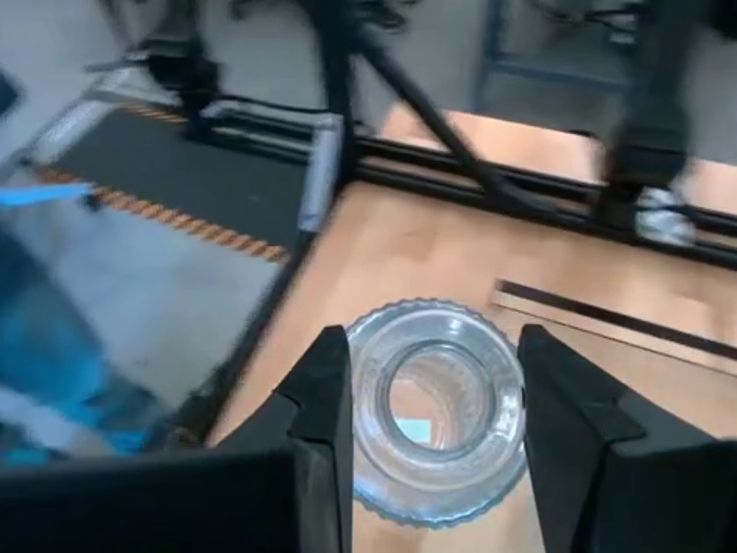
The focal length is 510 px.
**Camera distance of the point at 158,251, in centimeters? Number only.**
165.9

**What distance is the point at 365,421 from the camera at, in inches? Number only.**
4.0

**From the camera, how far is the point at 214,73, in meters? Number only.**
0.711

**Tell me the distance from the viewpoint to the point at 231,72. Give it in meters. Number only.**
2.220

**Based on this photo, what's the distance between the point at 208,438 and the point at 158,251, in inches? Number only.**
50.4

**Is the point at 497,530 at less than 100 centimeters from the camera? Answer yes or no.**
Yes.

